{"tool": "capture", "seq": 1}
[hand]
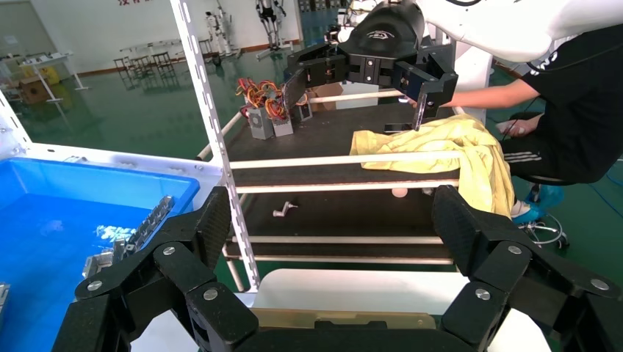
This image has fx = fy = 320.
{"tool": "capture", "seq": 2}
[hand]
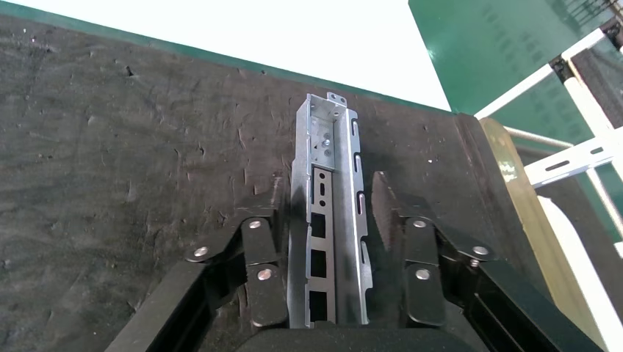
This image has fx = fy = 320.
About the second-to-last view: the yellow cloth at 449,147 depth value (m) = 1.1
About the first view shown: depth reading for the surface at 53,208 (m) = 0.6
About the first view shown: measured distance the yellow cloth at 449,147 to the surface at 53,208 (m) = 1.0
